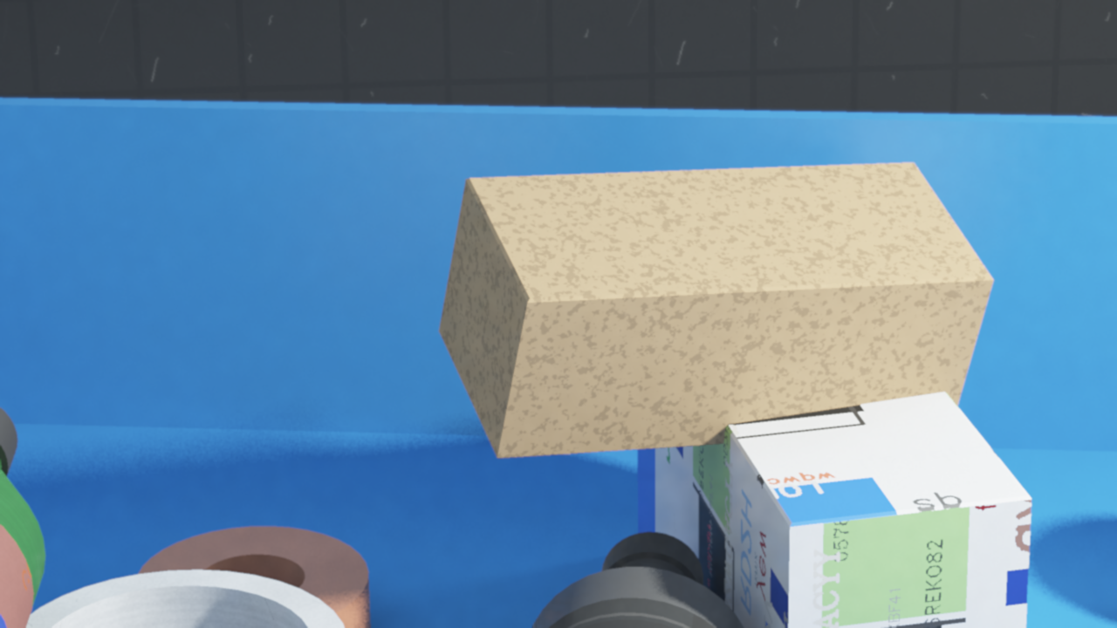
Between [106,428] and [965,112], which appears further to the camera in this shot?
[965,112]

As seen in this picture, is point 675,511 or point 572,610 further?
point 675,511

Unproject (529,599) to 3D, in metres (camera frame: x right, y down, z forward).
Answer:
(-0.009, 0.089, 1.074)

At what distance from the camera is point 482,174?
3.764 feet

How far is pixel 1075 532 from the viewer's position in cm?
111.1

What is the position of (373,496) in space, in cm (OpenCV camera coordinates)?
(-6.1, 6.0, 114.2)

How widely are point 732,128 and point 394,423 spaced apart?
15.8cm

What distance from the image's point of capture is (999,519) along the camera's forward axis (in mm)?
932

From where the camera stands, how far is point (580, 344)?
37.09 inches

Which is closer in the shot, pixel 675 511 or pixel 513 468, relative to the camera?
pixel 675 511

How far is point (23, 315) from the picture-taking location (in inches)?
46.55

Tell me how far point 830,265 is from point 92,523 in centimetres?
29.0

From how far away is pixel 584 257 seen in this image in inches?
37.33

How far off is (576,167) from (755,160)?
0.059 metres

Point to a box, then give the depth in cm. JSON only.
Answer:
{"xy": [702, 301], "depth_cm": 94.6}

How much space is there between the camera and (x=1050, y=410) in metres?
1.163

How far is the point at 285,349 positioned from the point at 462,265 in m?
0.213

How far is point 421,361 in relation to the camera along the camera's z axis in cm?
117.6
